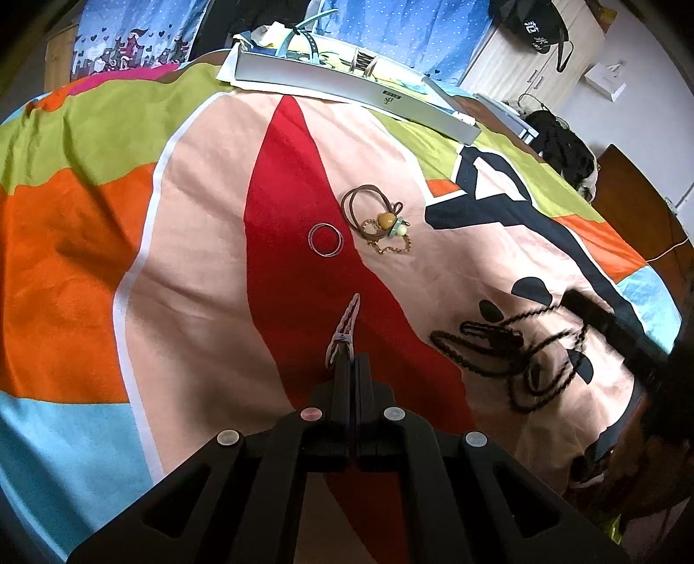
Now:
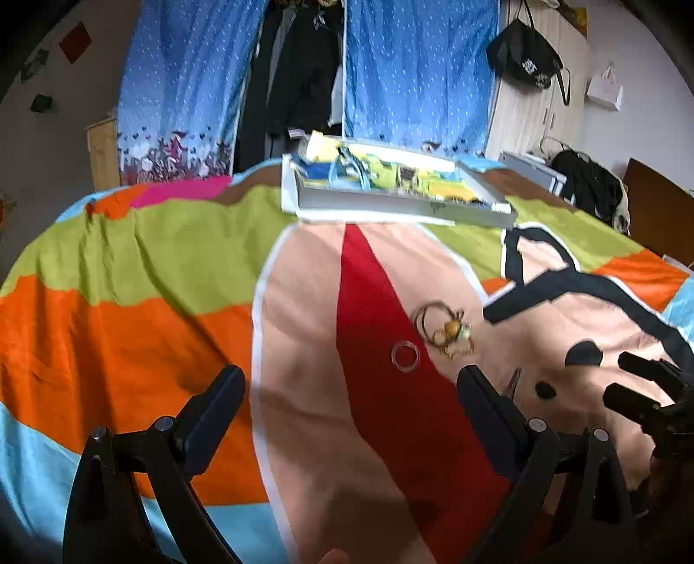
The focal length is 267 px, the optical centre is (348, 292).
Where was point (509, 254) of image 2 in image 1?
[464, 165]
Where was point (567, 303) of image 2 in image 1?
[520, 233]
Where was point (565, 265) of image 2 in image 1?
[523, 199]
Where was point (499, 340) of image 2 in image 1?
[441, 247]
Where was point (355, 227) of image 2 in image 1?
[293, 99]
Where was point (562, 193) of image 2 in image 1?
[531, 144]
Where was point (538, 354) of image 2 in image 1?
[485, 272]
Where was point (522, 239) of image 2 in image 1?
[480, 159]
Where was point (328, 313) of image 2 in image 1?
[240, 178]
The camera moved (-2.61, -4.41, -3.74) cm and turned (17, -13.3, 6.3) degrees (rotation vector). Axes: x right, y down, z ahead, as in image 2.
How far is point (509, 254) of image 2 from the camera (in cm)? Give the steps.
In image 1: (464, 165)
Lens distortion: too large to triangulate
Estimated depth ≈ 34.0 cm
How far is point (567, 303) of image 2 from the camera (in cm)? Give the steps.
In image 1: (520, 233)
Lens distortion: too large to triangulate
Estimated depth ≈ 31.1 cm
